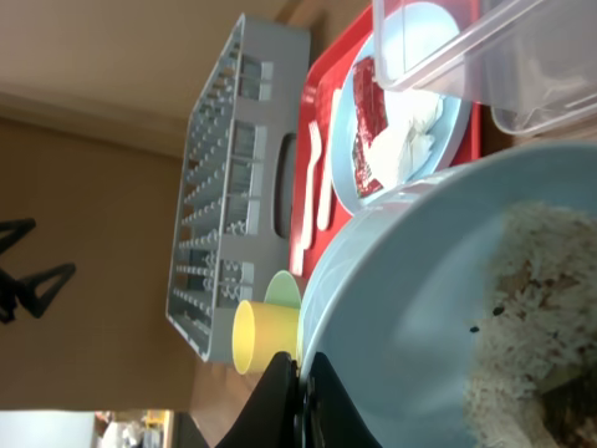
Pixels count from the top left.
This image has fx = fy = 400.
The camera sees the surface at [42, 242] at a depth of 93 cm.
In camera coordinates, the surface at [9, 93] has a depth of 96 cm.
Relative to the camera, the surface at [21, 205] sits at a depth of 93 cm.
The surface at [21, 205] and the surface at [253, 72] sit about 70 cm from each other.
From where the picture was taken, the surface at [435, 135] is about 30 cm away.
